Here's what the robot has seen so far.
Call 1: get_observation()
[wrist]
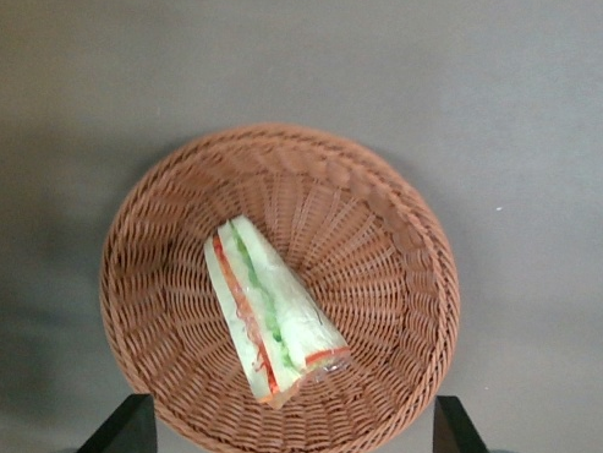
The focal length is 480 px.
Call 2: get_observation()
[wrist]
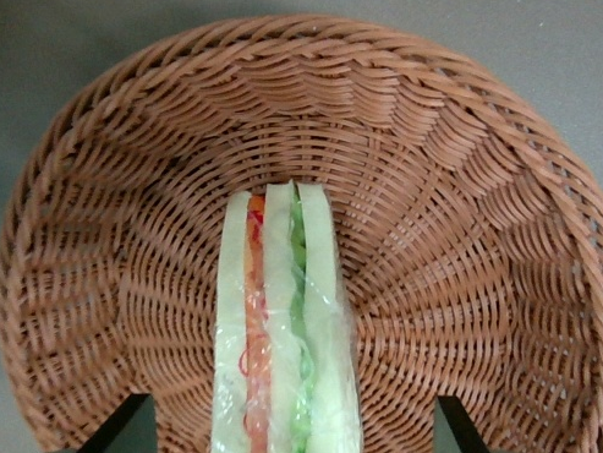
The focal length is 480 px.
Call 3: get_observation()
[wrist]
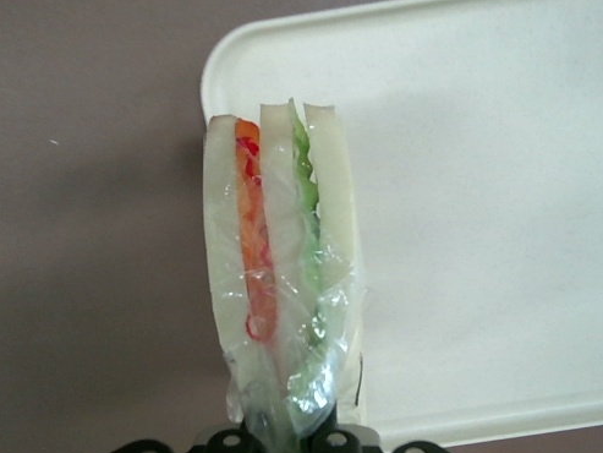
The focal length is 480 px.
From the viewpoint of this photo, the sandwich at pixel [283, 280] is 0.13 m away.
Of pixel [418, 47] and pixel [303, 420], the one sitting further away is pixel [418, 47].
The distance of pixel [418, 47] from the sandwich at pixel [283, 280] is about 0.17 m.
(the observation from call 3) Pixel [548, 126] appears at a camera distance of 0.25 m.
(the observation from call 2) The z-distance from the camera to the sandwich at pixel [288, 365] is 0.18 m.
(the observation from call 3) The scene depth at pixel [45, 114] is 0.26 m.
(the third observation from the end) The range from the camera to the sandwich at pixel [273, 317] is 0.33 m.
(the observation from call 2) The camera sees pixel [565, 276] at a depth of 0.19 m.
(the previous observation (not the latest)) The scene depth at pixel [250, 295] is 0.19 m.
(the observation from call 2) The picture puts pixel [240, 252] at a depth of 0.20 m.
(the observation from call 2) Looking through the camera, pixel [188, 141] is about 0.24 m away.
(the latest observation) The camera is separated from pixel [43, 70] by 0.25 m.
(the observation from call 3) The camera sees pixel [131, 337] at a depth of 0.30 m.
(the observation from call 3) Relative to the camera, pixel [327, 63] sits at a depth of 0.24 m.
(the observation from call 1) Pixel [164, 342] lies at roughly 0.44 m from the camera.
